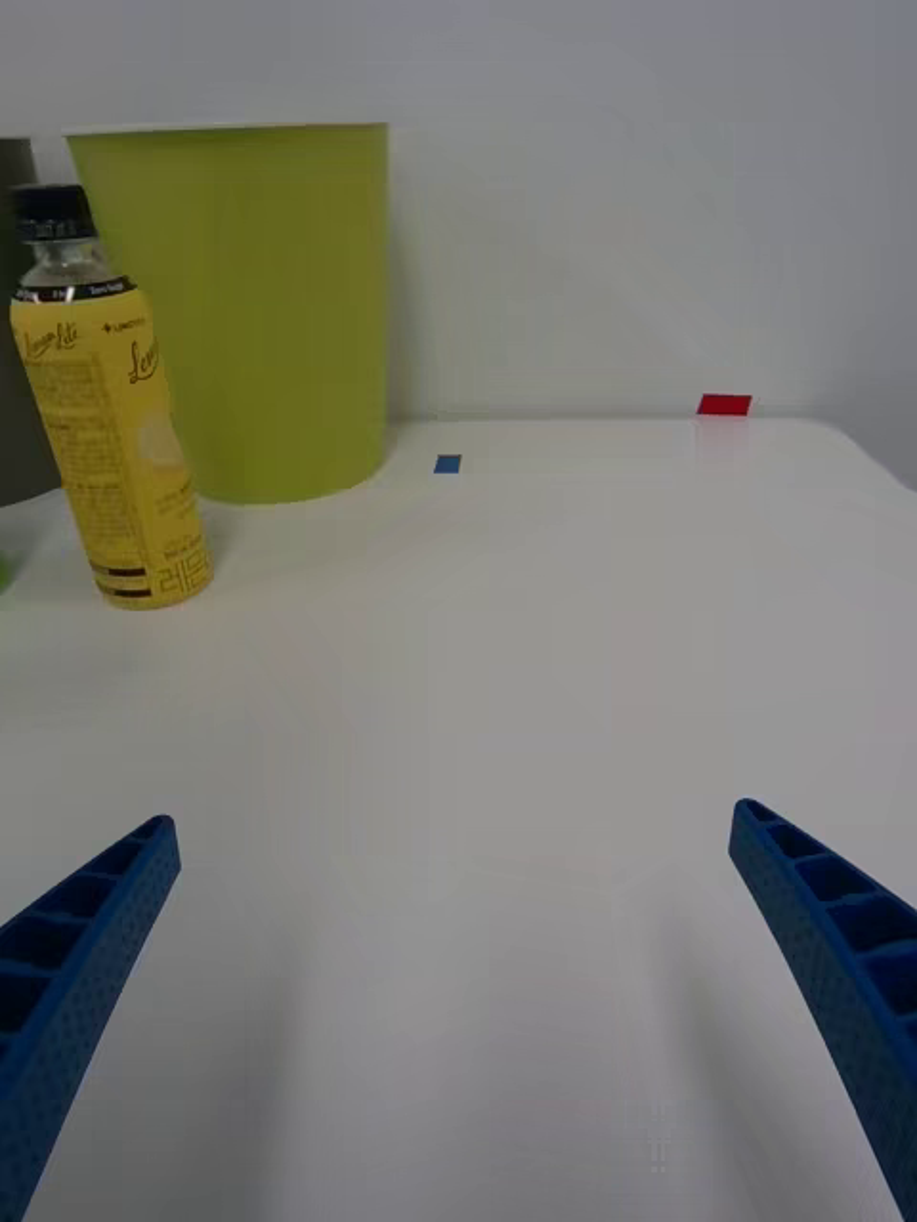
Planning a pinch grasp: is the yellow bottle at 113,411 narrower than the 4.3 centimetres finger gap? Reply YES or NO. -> NO
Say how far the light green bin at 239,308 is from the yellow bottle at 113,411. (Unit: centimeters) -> Somewhere around 13.5 centimetres.
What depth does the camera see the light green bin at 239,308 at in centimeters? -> About 45.7 centimetres.
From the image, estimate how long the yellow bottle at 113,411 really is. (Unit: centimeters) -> I'd put the yellow bottle at 113,411 at 20.5 centimetres.
